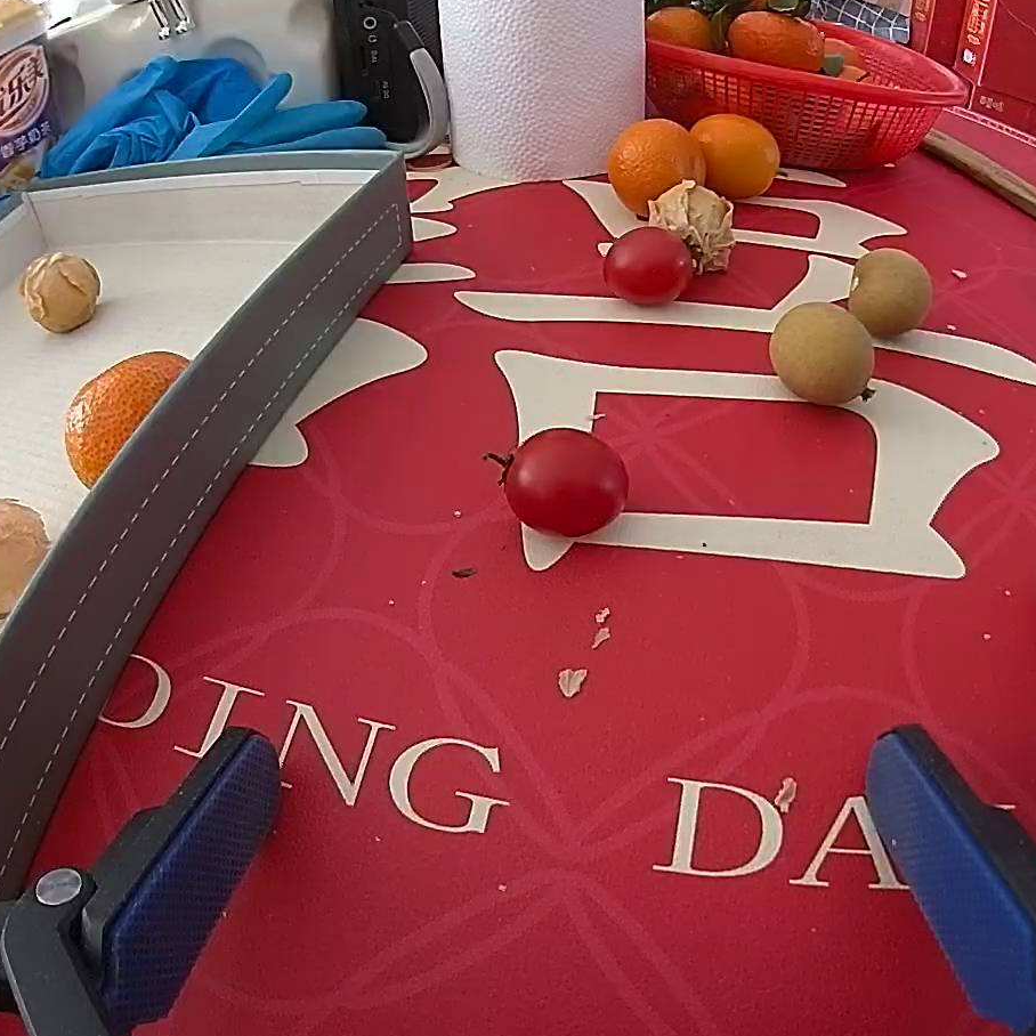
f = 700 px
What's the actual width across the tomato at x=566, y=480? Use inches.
0.9

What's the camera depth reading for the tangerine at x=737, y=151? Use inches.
8.5

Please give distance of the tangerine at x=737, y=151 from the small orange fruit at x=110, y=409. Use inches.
8.3

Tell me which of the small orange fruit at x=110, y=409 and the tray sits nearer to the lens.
small orange fruit

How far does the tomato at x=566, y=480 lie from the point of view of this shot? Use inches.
5.1

